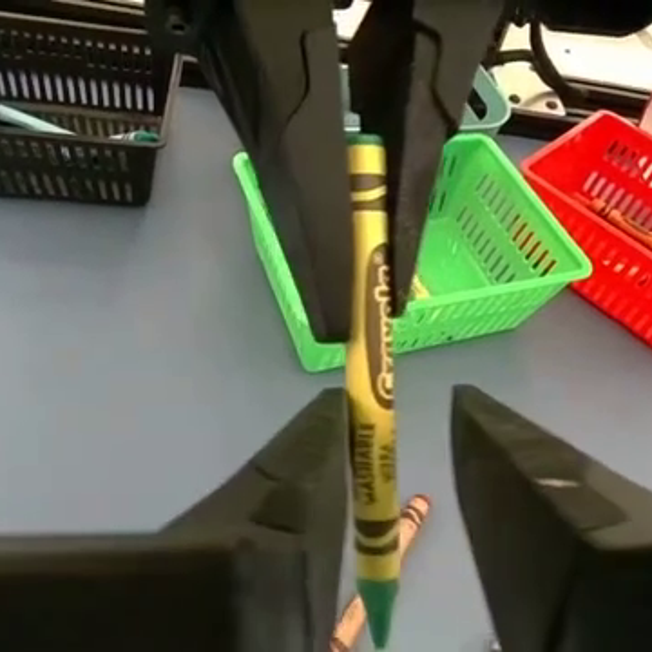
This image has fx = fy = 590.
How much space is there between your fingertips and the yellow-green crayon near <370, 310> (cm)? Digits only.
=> 2.2
